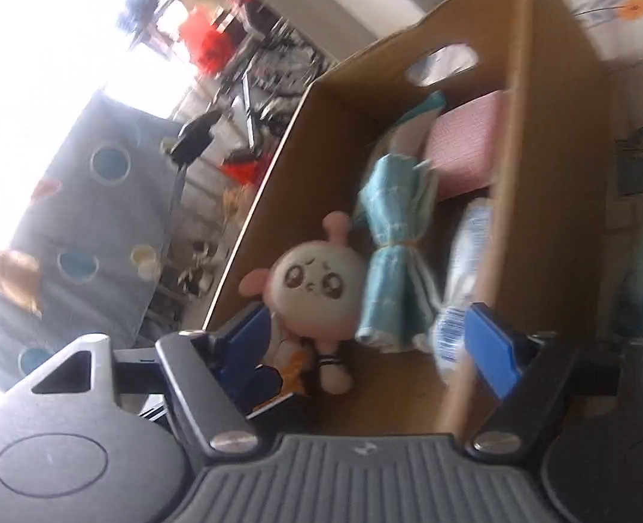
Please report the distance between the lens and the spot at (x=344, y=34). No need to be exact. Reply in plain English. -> It's about 1.7 m away.
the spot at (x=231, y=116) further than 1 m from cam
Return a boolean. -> true
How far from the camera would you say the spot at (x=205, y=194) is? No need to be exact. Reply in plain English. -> It's 2.7 m away.
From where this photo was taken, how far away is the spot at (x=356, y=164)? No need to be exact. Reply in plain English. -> Maybe 0.5 m.
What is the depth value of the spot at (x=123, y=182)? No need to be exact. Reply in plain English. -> About 2.4 m from the camera.
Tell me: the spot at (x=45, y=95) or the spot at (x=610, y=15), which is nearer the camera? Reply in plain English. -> The spot at (x=610, y=15) is in front.
